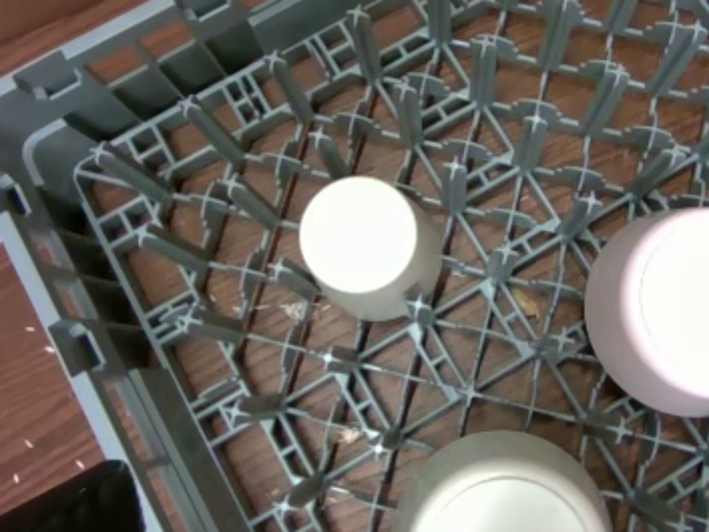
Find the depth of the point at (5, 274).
18.5 inches

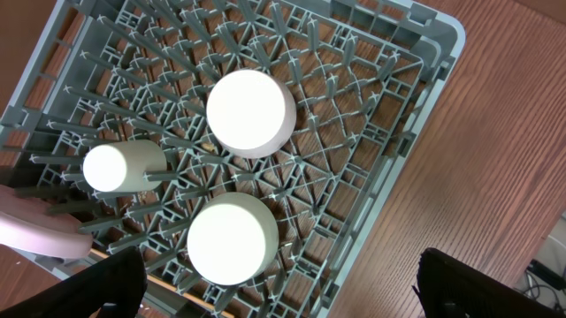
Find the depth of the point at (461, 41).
12.4 inches

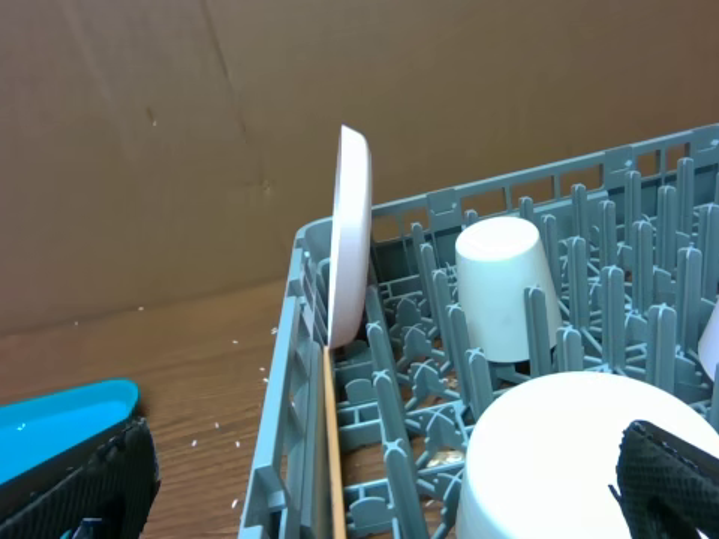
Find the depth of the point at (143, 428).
3.7 inches

